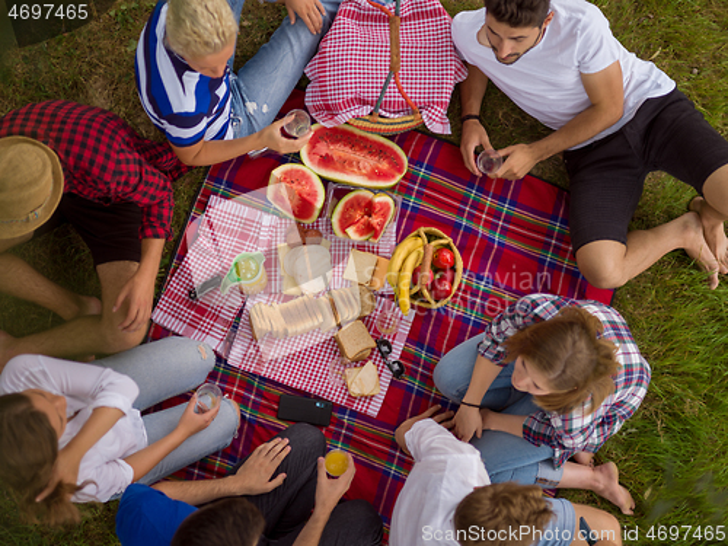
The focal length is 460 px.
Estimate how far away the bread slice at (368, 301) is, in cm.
329.9
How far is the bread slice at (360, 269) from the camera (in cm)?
332.8
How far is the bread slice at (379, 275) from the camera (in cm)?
332.0
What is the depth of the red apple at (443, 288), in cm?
315.6
